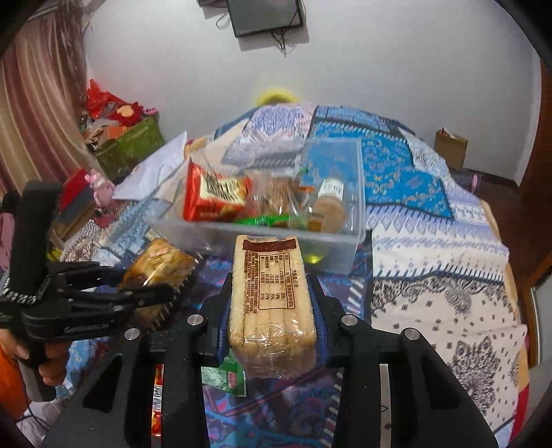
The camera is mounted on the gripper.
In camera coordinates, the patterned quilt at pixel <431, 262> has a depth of 7.1 inches.
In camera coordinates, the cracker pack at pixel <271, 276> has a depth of 4.0 inches.
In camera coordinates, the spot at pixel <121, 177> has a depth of 52.8 inches.
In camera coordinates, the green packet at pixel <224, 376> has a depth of 5.6 inches.
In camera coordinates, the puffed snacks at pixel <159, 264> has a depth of 6.9 inches.
